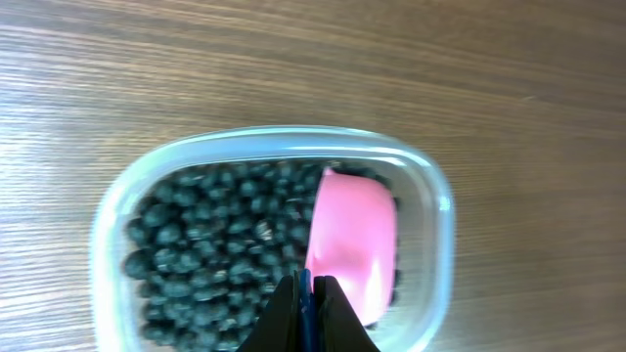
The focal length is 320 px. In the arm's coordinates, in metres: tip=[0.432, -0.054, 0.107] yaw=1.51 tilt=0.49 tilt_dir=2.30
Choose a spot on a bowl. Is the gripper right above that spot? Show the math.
Bowl: at (334, 140)
Going straight down, the gripper lands at: (269, 242)
Gap right in the picture ≈ 0.027 m
Gap up in the picture ≈ 0.046 m
Picture right, in the arm's axes = (cos(yaw), sin(yaw)) = (cos(1.51), sin(1.51)) = (0.061, 0.998)
Picture up, in the arm's axes = (-sin(yaw), cos(yaw)) = (-0.998, 0.061)
Move = gap right × picture right + gap up × picture up = 0.027 × (0.061, 0.998) + 0.046 × (-0.998, 0.061) = (-0.044, 0.030) m
New position = tip + move = (0.432, -0.054) + (-0.044, 0.030) = (0.388, -0.024) m
Length of the move = √((-0.044)² + 0.030²) = 0.053 m
Lined up (within 0.02 m)? 0.053 ≥ 0.02, so no
